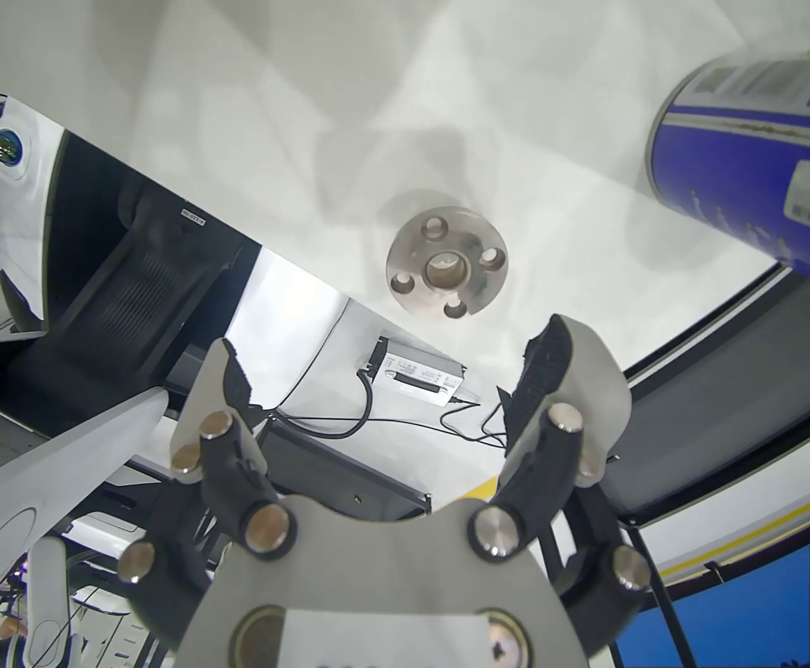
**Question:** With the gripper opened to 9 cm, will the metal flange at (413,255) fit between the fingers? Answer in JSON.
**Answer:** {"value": true}

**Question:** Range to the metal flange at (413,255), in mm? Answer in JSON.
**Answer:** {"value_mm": 140}

